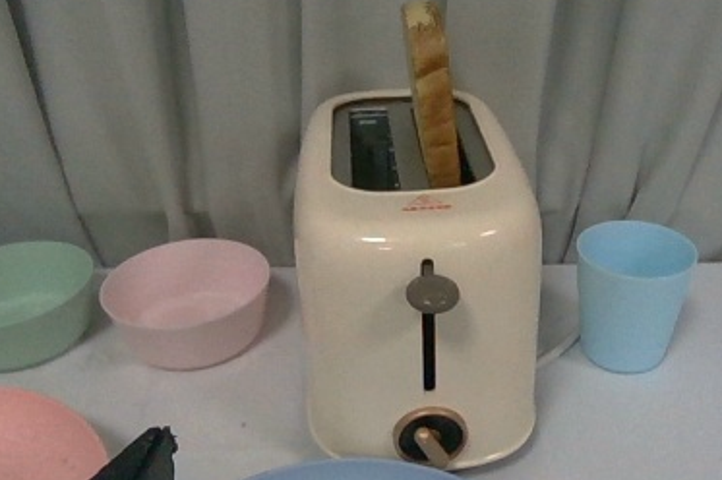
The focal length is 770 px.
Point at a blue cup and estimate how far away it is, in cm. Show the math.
Position in the image: (637, 335)
Edge pixels: (637, 221), (637, 372)
Apparent size = 372 − 221 = 151 px
Real size ≈ 10.3 cm
Depth = focal length × real size ÷ apparent size = 770 × 10.3 ÷ 151 = 52.5 cm
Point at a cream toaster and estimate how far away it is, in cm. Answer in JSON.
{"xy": [419, 277], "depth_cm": 35.4}
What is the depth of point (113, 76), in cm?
54.0
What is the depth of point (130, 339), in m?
0.516
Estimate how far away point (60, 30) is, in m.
0.524
